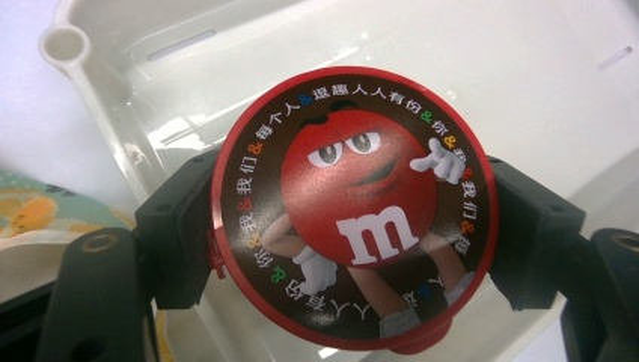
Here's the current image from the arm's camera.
1. So how far away from us is the small candy tub at 354,205 in this picture in centimeters?
From the viewpoint of this photo, the small candy tub at 354,205 is 7.8 centimetres away.
2. The surface at 353,27 closer than the surface at 363,269?
no
3. What depth does the camera see the surface at 351,234 at in centimeters?
Looking through the camera, the surface at 351,234 is about 7.7 centimetres away.
